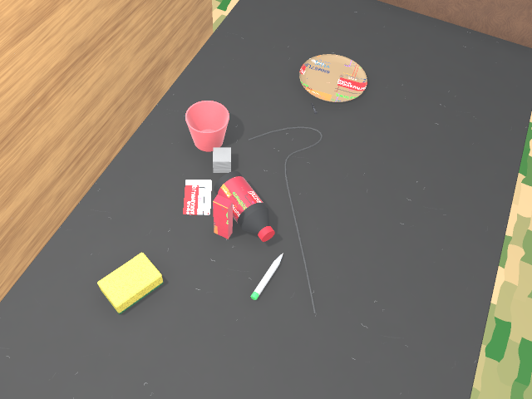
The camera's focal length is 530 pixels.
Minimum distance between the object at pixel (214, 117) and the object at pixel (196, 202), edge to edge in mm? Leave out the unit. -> 75
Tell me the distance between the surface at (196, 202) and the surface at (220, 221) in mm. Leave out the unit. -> 108
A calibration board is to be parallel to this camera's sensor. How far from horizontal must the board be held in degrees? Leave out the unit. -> 34
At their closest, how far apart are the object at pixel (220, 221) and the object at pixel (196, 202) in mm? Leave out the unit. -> 33
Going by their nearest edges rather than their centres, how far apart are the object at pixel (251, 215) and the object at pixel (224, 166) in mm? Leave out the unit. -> 38
